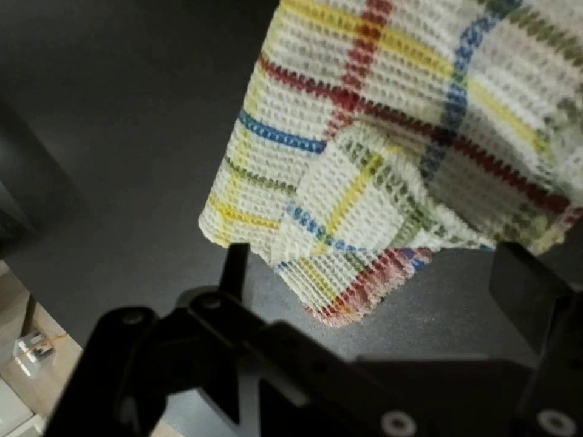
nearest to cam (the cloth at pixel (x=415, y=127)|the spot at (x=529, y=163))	The spot at (x=529, y=163).
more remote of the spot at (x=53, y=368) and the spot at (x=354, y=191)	The spot at (x=53, y=368).
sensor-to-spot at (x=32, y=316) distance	2851 mm.
